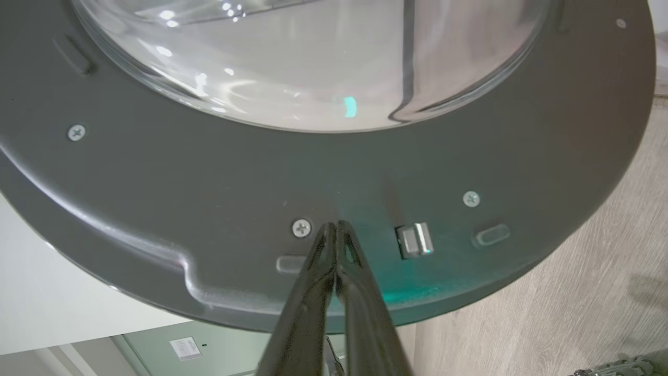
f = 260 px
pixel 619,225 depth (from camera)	38.4 centimetres
